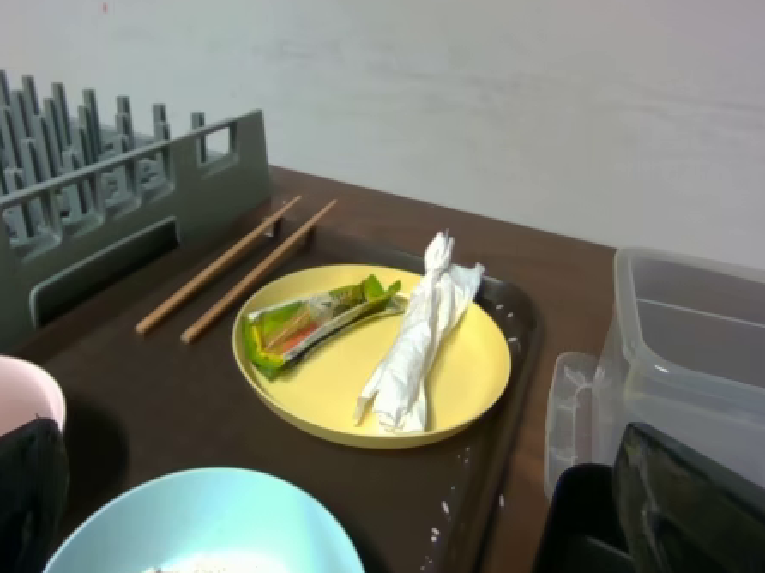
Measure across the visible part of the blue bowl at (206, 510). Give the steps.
Real span ≈ 10.0 cm
Edges: (83, 523), (338, 523)
Apparent span = 338 - 83 = 255 px
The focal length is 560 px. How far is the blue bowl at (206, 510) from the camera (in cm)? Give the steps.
Depth = focal length · real span / apparent span = 560 · 10.0 / 255 = 22.0 cm
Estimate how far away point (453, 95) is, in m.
0.579
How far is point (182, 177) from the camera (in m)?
0.490
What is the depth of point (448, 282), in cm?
41.7
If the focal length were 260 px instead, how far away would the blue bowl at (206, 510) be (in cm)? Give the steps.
Depth = focal length · real span / apparent span = 260 · 10.0 / 255 = 10.2 cm
